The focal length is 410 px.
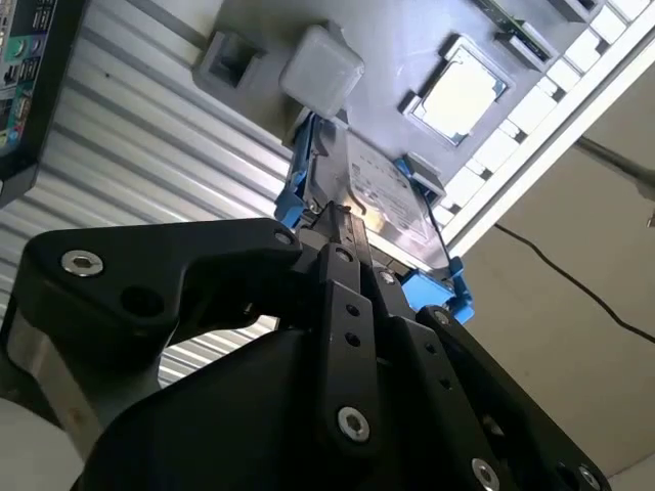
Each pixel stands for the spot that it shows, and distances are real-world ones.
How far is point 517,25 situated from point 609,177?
120.5cm

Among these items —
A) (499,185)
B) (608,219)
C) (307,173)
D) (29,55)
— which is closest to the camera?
(307,173)

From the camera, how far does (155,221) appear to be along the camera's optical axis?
36.8cm

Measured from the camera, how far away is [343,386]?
0.235 feet

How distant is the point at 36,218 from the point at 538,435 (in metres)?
0.419

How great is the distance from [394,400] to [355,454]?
0.028 m

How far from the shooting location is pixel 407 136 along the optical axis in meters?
0.320

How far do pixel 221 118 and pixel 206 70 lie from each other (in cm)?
4.0

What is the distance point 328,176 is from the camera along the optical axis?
0.727 ft

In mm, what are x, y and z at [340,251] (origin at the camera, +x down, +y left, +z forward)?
(2, -4, 125)

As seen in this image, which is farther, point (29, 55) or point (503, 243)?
point (503, 243)

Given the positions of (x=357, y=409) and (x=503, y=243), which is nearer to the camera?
(x=357, y=409)

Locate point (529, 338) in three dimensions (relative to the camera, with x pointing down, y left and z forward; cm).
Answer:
(37.2, -79.9, 158.0)

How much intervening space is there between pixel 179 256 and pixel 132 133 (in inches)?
11.22

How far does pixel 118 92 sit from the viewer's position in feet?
1.007

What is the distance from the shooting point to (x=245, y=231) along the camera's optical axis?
105 millimetres

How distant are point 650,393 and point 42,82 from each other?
7.766 feet

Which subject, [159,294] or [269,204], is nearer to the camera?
[159,294]

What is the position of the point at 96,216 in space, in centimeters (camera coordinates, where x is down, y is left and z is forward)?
(-2.4, 20.7, 36.4)

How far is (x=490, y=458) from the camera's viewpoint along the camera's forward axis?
0.071 m

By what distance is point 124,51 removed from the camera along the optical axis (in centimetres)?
29.2

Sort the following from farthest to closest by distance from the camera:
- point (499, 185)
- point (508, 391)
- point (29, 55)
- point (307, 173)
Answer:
1. point (499, 185)
2. point (29, 55)
3. point (307, 173)
4. point (508, 391)

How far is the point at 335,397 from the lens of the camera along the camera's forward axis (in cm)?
6.8
